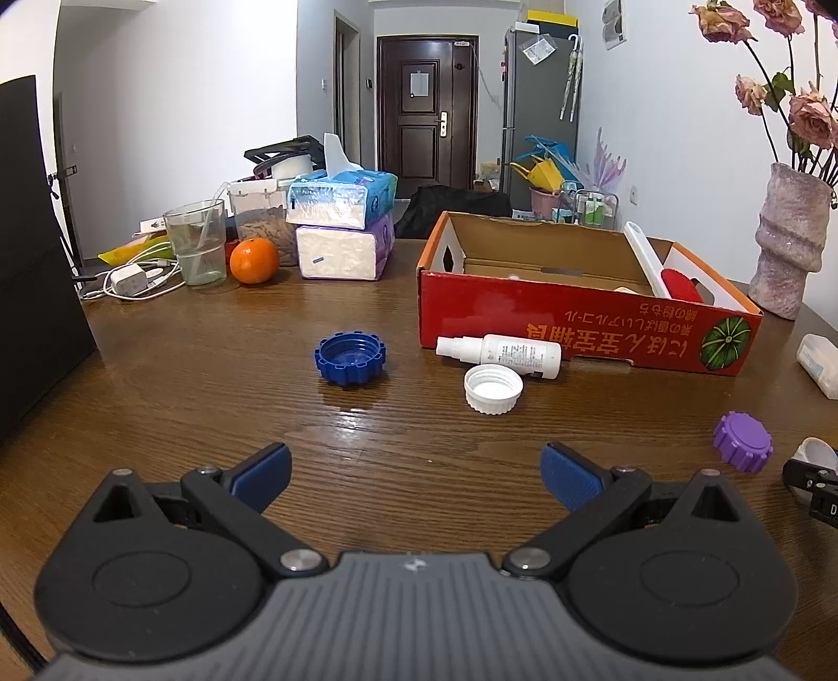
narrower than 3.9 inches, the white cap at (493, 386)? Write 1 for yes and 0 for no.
1
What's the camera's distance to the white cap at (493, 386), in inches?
Roughly 10.6 inches.
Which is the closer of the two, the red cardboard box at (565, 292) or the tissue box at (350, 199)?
The red cardboard box.
